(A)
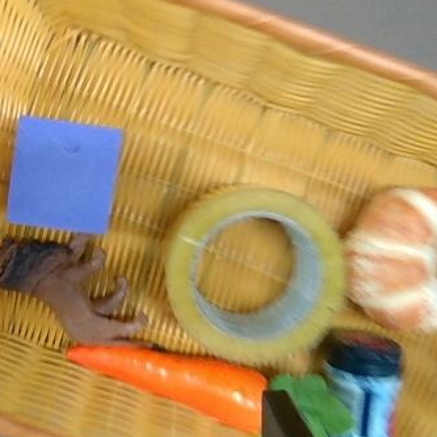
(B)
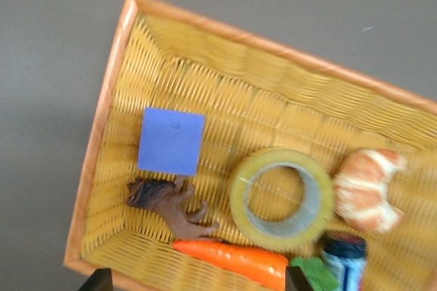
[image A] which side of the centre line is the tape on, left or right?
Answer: right
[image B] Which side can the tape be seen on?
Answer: right
